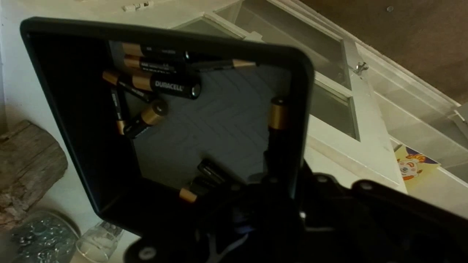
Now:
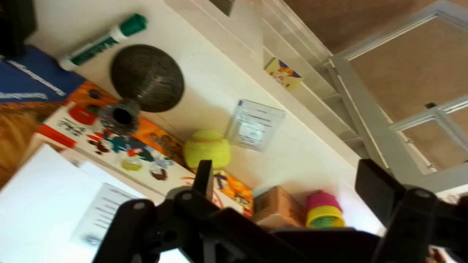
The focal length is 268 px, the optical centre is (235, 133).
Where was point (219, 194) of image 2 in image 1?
out of view
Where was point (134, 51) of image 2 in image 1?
hidden
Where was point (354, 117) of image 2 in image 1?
out of view
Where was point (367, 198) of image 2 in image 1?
on the gripper
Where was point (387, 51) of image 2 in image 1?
out of view
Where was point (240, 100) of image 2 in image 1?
out of view
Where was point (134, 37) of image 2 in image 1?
hidden
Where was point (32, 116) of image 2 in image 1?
out of view
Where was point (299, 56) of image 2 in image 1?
[420, 122]
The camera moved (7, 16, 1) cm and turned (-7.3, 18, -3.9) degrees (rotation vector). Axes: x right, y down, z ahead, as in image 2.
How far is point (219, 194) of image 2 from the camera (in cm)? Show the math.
Match in image 1: out of view, so can't triangulate
Depth ≈ 37.6 cm
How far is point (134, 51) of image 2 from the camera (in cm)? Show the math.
Match in image 1: hidden, so can't triangulate
Depth ≈ 31.3 cm
